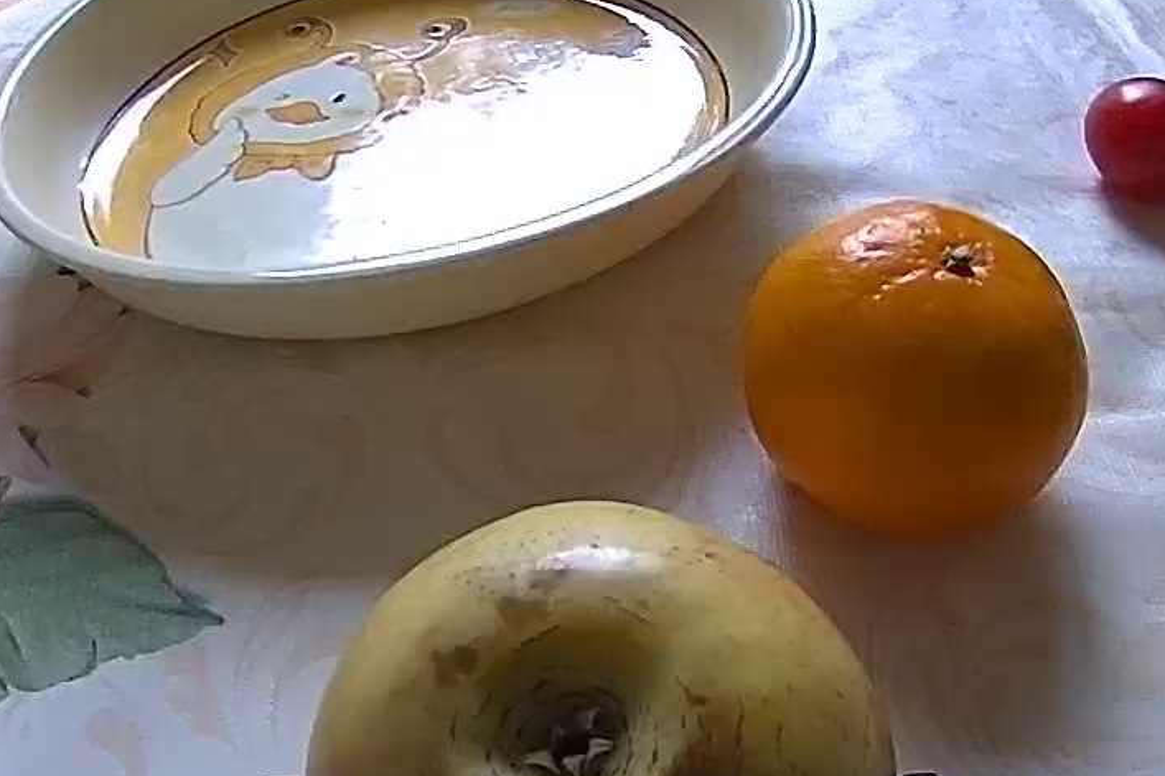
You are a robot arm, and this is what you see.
If the arm carries something sideways from the small red fruit at pixel (1144,126) to the big orange at pixel (915,348), which direction does it move across the picture, right or left? -> Left
If the camera panned left, would the big orange at pixel (915,348)'s distance from the centre of the view grow? -> Yes
To move the small red fruit at pixel (1144,126) farther from the middle of the picture, which way would it have to go, right or left? -> Right
In standard image coordinates, where y grows downward, which of the big orange at pixel (915,348) or the small red fruit at pixel (1144,126) has the larger y value? -> The big orange
If y counts upward from the bottom of the image, does max(y of the big orange at pixel (915,348), y of the small red fruit at pixel (1144,126)) equal the y of the big orange at pixel (915,348)? -> No
